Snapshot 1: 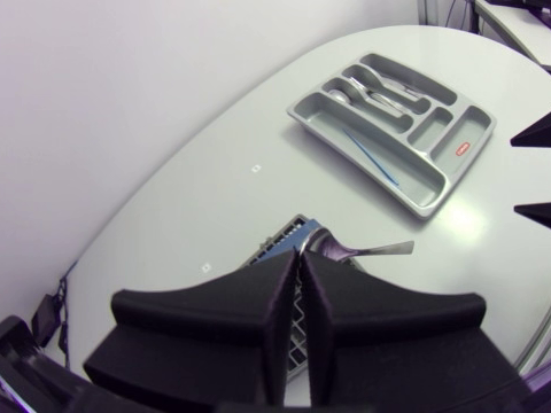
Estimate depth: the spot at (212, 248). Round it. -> The image puts the spot at (212, 248) at a depth of 51 centimetres.
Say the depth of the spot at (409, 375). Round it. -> The distance from the camera to the spot at (409, 375) comes out to 3 centimetres.
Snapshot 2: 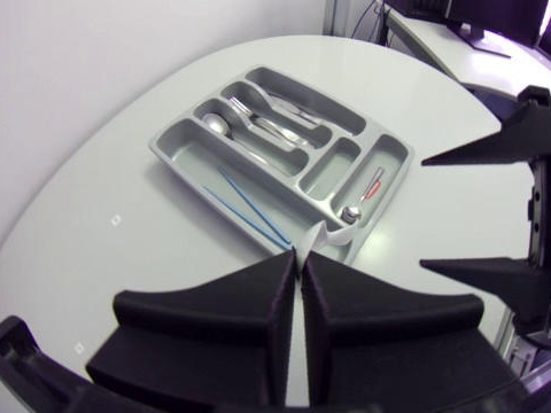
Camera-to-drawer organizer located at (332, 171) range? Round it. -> The z-distance from the camera to the drawer organizer located at (332, 171) is 40 centimetres.
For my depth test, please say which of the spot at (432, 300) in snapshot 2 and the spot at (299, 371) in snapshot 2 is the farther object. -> Comparing how far the spot at (432, 300) in snapshot 2 and the spot at (299, 371) in snapshot 2 are from the camera, the farther is the spot at (299, 371) in snapshot 2.
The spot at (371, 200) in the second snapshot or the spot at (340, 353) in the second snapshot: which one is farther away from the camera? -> Seen from the camera, of the spot at (371, 200) in the second snapshot and the spot at (340, 353) in the second snapshot the further one is the spot at (371, 200) in the second snapshot.
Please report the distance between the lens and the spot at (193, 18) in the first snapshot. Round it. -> The spot at (193, 18) in the first snapshot sits 49 centimetres from the camera.
